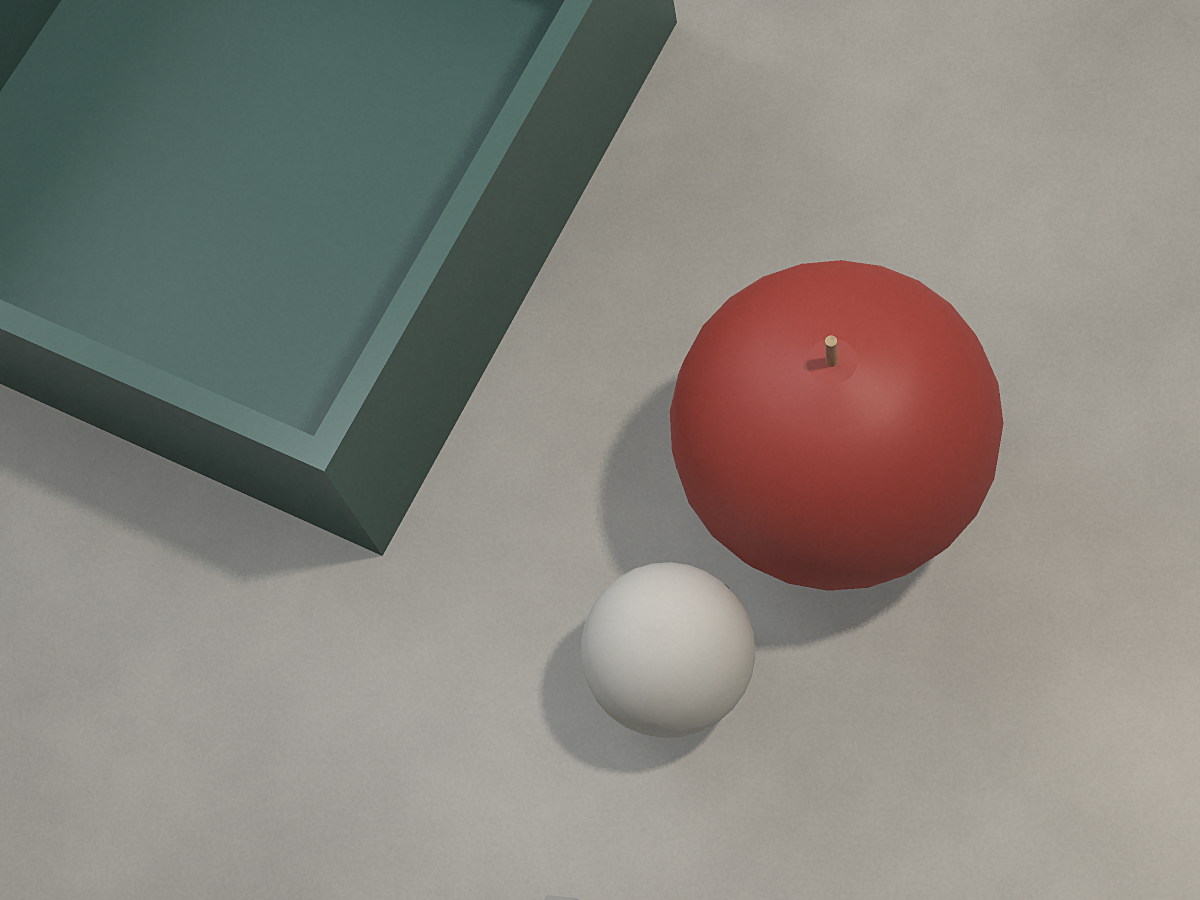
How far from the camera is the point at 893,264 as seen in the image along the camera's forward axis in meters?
0.50

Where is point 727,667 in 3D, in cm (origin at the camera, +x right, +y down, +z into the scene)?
(2.8, 4.8, 43.6)

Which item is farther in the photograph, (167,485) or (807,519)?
(167,485)

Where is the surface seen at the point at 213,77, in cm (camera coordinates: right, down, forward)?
(-10.7, -10.3, 54.8)

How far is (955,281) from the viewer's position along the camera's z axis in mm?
500

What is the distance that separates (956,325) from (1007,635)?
79 mm

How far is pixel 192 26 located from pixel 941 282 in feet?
0.73

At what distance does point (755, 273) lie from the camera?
0.51 metres

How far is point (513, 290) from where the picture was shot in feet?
1.65

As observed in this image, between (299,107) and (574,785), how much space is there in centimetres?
20.4

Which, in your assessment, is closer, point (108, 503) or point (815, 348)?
point (815, 348)

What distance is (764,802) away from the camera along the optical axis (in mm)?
456

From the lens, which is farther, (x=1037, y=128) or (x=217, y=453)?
(x=1037, y=128)

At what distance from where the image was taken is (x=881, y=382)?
1.372 feet

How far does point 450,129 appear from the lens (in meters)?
0.53

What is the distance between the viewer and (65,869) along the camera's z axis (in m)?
0.47

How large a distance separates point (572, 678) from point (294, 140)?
171 millimetres

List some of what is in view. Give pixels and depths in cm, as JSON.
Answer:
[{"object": "ball", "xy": [667, 650], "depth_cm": 43.2}]
